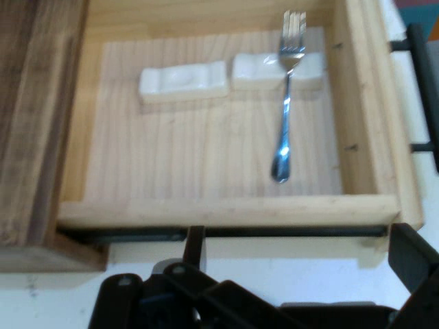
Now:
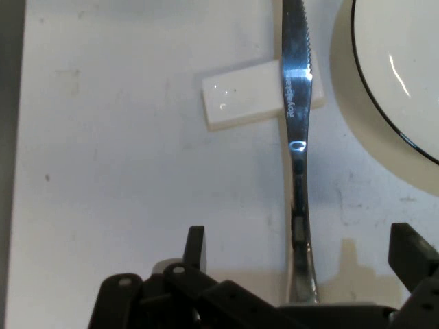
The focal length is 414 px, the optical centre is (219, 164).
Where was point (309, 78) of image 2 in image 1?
out of view
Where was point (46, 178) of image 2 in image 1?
out of view
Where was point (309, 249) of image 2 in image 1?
out of view
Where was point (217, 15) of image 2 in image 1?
out of view
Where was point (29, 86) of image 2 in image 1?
out of view
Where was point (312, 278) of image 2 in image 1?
out of view
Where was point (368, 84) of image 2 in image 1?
out of view
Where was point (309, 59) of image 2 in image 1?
out of view
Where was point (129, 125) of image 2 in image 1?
out of view
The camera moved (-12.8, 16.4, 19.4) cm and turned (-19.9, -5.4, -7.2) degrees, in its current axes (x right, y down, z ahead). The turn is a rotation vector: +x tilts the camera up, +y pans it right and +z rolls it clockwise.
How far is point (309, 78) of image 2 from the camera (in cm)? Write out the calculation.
Same point in image 1: out of view, so can't triangulate
Depth by eye ≈ 25.5 cm
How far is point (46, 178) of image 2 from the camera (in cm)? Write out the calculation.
Same point in image 1: out of view, so can't triangulate
Depth by eye ≈ 29.7 cm
